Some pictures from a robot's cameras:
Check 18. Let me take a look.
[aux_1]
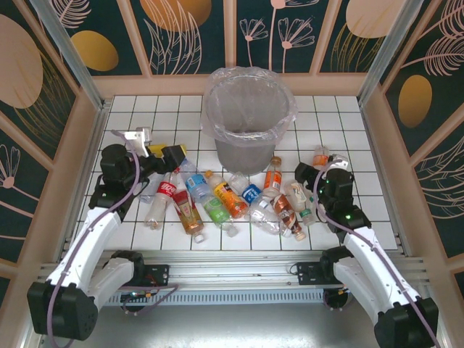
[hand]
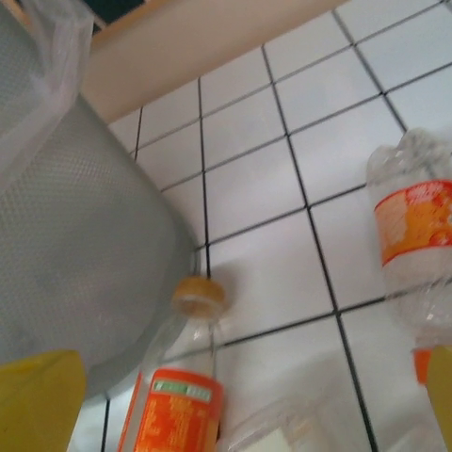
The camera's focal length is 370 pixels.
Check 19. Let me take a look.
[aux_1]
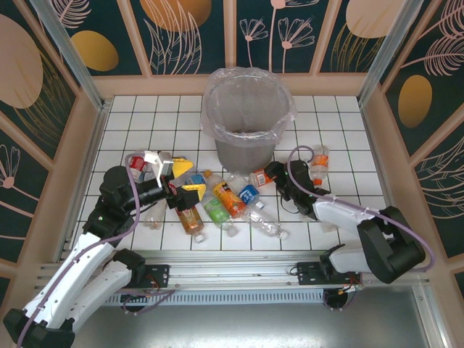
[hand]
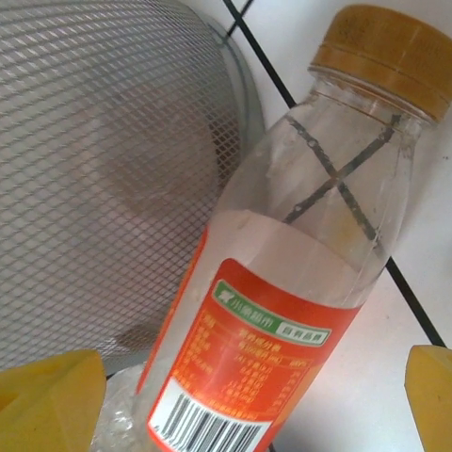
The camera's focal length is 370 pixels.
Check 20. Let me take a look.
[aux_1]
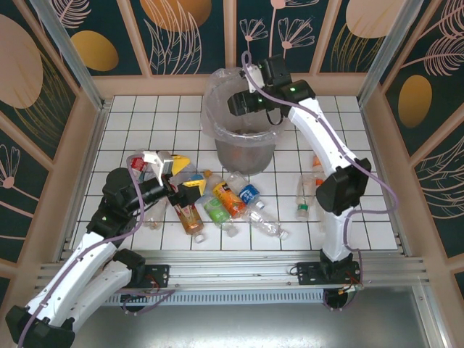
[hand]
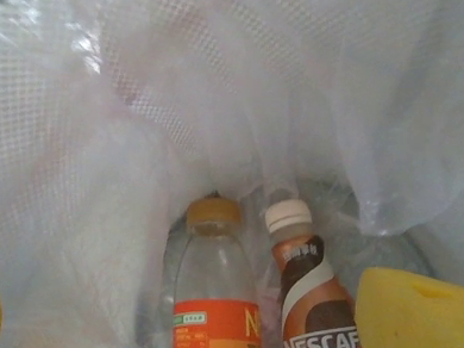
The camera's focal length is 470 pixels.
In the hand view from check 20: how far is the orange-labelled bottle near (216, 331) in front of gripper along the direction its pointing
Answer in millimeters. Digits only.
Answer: 133
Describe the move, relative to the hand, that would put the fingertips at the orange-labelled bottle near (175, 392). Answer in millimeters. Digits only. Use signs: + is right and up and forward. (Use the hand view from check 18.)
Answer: [-45, -113, +87]
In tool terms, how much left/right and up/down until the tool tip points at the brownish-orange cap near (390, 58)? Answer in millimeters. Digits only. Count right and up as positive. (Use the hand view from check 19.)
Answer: [+32, +70]
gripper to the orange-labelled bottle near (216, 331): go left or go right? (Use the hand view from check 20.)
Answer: right
